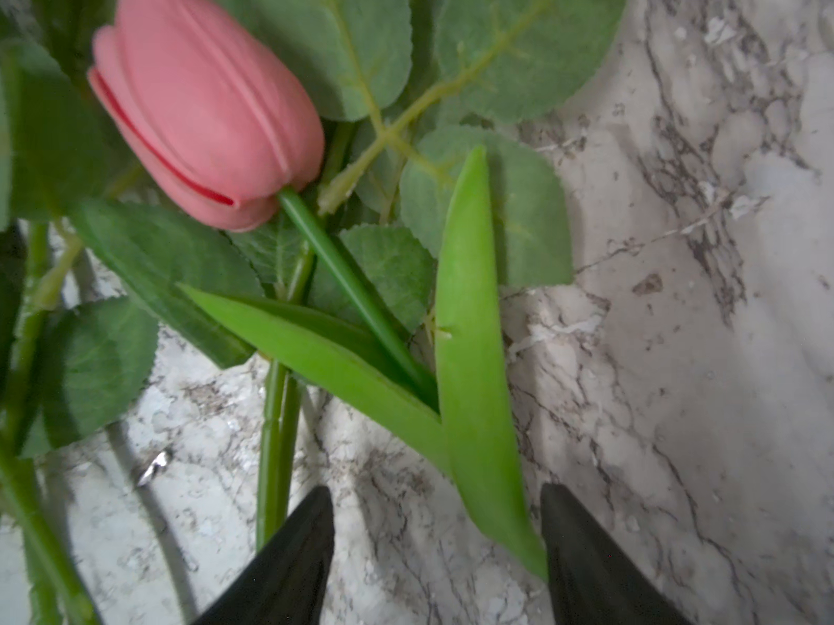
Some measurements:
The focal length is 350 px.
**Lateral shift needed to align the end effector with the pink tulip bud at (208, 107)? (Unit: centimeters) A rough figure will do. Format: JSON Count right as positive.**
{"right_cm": -4}

